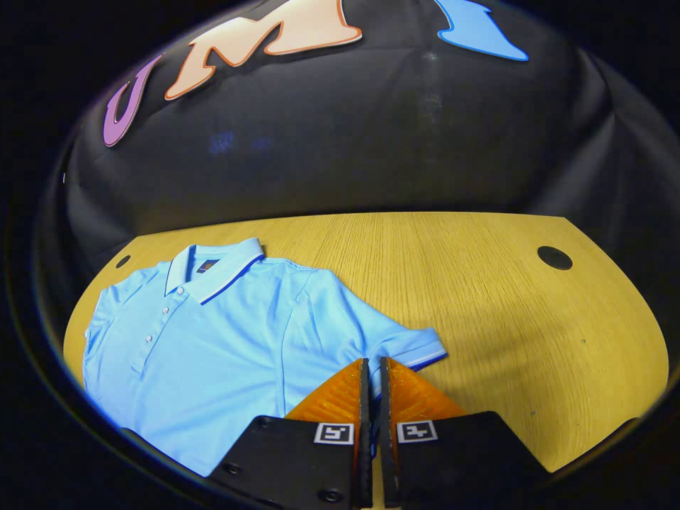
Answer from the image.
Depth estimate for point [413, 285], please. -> About 8.9 in.
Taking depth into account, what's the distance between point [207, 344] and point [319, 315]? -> Roughly 4.9 in.
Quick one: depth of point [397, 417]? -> Roughly 2.7 in.
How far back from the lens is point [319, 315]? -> Depth: 7.8 in.
